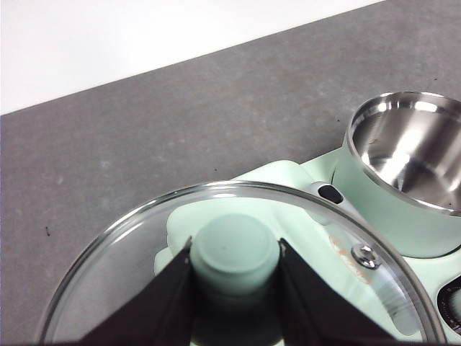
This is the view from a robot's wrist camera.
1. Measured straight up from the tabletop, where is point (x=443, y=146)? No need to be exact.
About 9cm
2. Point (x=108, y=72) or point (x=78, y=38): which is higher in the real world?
Point (x=78, y=38)
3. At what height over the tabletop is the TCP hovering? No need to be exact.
About 25cm
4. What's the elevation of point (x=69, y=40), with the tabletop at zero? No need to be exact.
About 9cm
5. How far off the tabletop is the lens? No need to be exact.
About 37cm
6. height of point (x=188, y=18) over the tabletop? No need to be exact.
About 8cm
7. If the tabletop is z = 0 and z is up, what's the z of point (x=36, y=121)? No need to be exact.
About 0cm
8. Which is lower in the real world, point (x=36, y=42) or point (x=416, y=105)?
Point (x=36, y=42)
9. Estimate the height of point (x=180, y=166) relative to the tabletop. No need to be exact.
About 0cm
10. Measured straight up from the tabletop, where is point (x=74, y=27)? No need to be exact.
About 11cm
